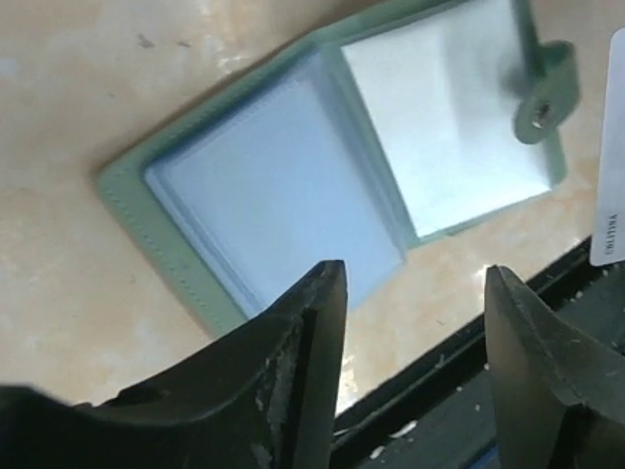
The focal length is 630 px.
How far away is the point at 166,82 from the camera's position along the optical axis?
0.196 meters

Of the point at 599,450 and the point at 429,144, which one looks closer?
the point at 599,450

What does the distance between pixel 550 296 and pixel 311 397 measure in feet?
0.925

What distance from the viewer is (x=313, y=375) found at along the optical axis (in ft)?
0.348

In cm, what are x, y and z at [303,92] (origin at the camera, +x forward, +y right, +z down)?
(20.6, -0.2, -4.7)

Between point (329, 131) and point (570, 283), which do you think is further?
point (570, 283)

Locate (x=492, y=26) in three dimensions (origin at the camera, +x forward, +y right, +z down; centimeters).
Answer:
(20.2, 6.0, -7.0)

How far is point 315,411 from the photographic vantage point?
0.107 m

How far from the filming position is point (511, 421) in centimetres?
10.2

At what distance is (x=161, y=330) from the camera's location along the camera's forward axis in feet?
0.741

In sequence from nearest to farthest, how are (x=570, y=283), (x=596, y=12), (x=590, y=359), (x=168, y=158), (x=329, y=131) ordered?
(x=590, y=359) < (x=168, y=158) < (x=329, y=131) < (x=596, y=12) < (x=570, y=283)

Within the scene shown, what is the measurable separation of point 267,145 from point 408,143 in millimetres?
56

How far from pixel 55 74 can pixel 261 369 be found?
0.128 metres

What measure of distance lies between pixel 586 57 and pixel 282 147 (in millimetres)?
175

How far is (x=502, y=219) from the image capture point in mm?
298

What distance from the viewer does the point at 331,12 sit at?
21.3 cm

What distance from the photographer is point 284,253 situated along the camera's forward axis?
225 millimetres

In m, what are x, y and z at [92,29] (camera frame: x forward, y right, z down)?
(0.180, -0.060, -0.057)

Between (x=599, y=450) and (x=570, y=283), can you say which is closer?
(x=599, y=450)

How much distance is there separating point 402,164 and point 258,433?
0.579ft

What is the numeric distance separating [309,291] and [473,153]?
13.3cm

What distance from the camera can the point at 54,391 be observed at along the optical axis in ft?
0.703

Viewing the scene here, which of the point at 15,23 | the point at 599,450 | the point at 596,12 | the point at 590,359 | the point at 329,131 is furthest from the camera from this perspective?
the point at 596,12
